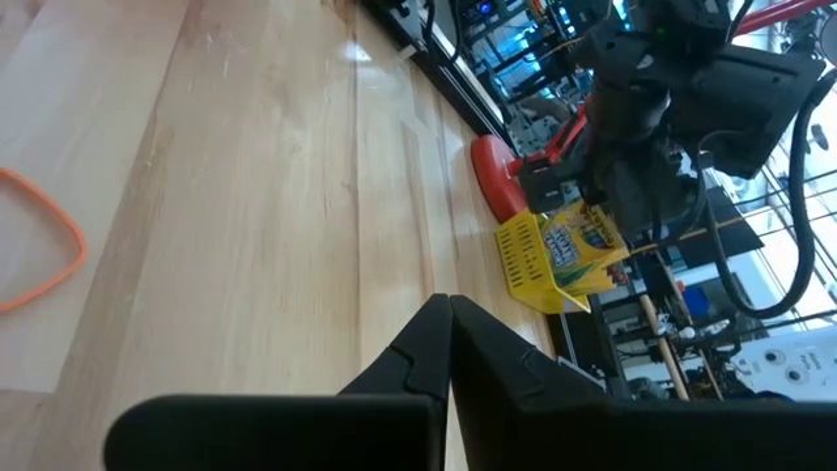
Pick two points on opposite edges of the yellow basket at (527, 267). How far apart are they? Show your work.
Actual size ~ 13.4 cm
Edge pixels: (503, 224), (560, 313)
Size in the image = sqrt((560 - 503)**2 + (313 - 224)**2) = 106 px
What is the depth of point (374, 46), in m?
0.431
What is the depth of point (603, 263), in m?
0.459
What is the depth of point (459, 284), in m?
0.394
